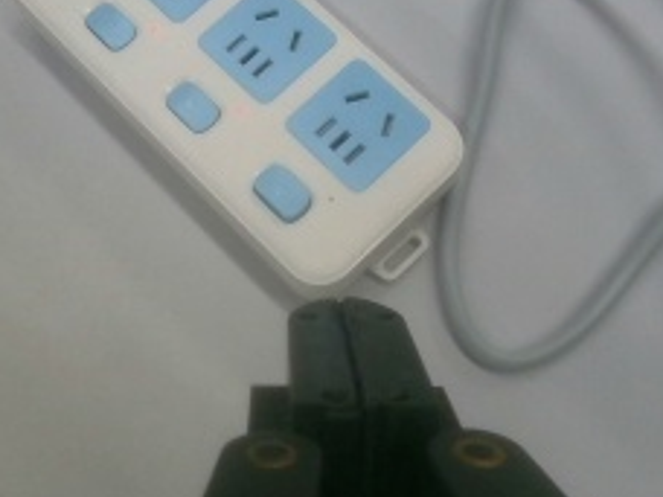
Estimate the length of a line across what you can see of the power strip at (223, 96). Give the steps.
Actual size ≈ 7.1 cm
Endpoints: (167, 153), (317, 3)
Apparent size = √((317 − 167)² + (153 − 3)²) = 212 px
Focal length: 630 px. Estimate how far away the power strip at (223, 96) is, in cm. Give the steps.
Distance = focal length × actual size / apparent size = 630 × 7.1 / 212 = 21.1 cm
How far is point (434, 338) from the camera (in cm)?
21.5
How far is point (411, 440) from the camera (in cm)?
8.3
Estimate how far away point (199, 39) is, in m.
0.209
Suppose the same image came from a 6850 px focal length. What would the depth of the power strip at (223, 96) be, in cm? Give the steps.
Distance = focal length × actual size / apparent size = 6850 × 7.1 / 212 = 229.4 cm
